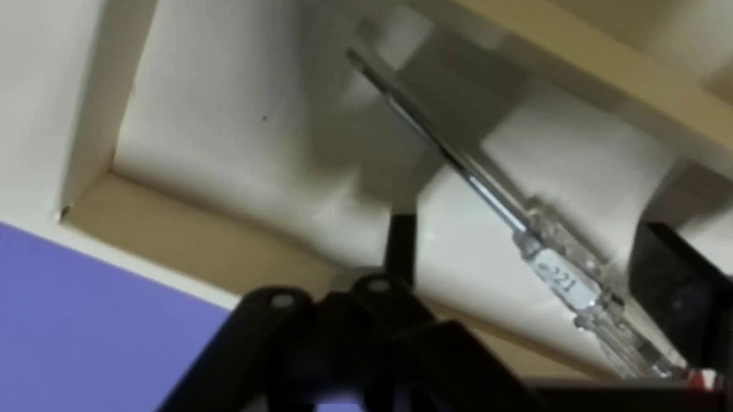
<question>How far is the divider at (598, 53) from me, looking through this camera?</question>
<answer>0.124 m</answer>
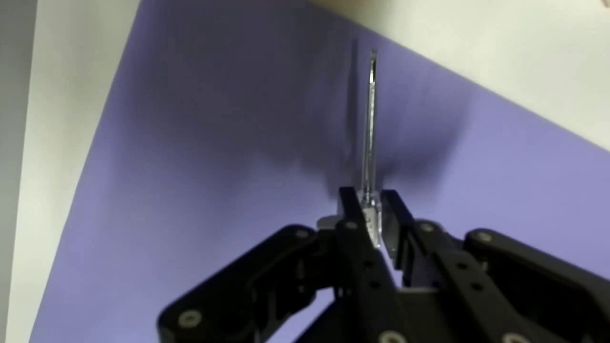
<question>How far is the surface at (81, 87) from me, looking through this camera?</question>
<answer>0.178 m</answer>
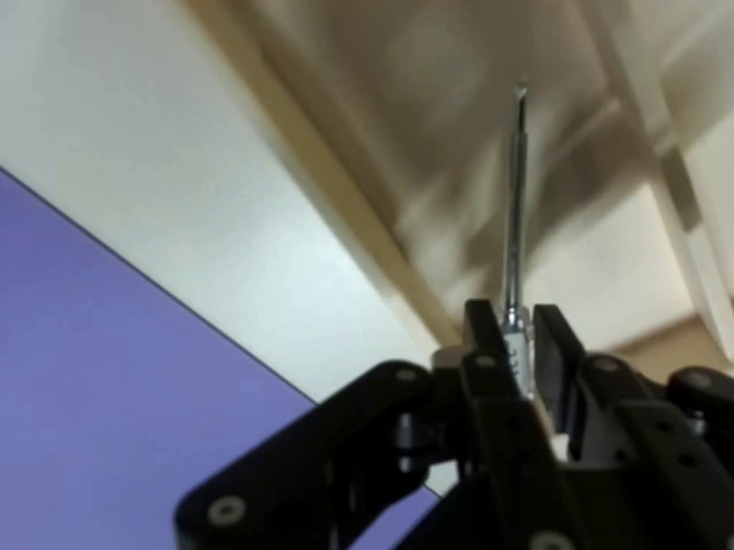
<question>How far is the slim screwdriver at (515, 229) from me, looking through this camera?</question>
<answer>0.183 m</answer>
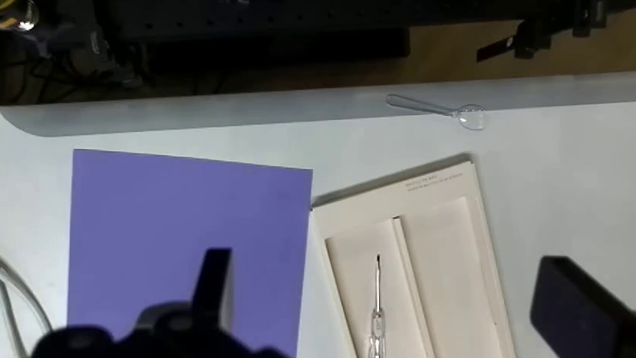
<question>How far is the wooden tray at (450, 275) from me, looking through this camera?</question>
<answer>0.658 m</answer>
